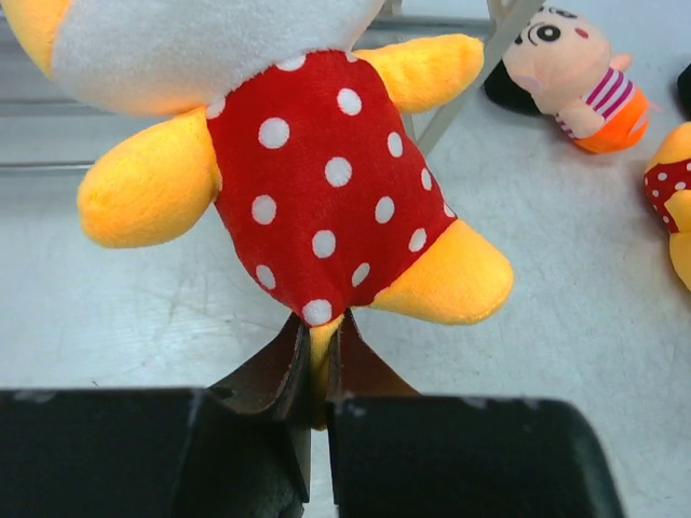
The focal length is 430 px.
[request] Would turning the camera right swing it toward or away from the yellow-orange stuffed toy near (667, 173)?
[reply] toward
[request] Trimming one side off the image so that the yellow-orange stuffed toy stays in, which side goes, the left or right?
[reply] left
